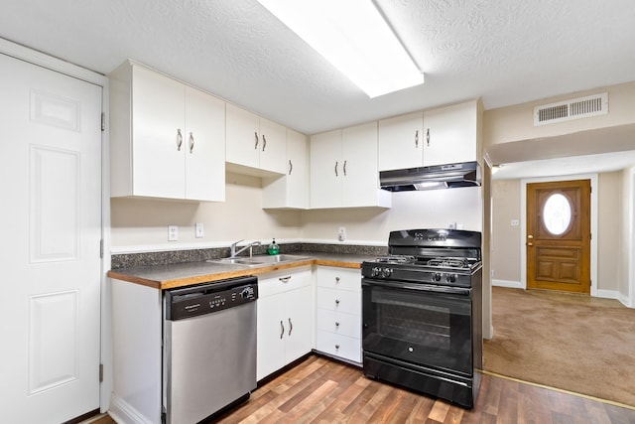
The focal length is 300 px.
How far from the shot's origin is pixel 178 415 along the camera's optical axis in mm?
1614

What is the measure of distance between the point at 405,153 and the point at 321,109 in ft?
2.71

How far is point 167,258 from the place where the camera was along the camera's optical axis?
228 cm

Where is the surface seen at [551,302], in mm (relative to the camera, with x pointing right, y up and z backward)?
(3731, -1442, -4812)

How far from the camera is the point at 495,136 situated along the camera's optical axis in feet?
8.68

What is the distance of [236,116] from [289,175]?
791mm

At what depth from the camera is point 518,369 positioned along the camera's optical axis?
2.50 metres

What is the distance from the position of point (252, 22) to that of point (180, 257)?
1734mm

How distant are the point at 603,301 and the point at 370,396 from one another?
5.11 metres

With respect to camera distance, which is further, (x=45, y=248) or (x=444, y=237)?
(x=444, y=237)

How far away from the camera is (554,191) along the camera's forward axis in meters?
5.60

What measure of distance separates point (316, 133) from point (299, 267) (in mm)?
1499

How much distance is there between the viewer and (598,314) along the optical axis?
419cm

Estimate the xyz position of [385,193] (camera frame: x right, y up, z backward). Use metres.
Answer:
(0.66, 0.18, -2.93)

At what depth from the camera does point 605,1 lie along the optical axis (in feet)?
4.39

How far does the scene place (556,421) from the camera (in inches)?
72.2

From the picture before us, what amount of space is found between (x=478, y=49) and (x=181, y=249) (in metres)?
2.43

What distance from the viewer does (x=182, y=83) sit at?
2.07 metres

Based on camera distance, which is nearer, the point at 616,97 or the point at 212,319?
the point at 212,319

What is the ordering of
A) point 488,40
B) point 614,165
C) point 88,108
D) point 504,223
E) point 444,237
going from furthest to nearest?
point 504,223, point 614,165, point 444,237, point 88,108, point 488,40

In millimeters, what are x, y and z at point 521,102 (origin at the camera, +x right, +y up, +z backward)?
(1693, 906, -2502)

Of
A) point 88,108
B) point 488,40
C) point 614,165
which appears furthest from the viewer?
point 614,165

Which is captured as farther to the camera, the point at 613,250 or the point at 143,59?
the point at 613,250
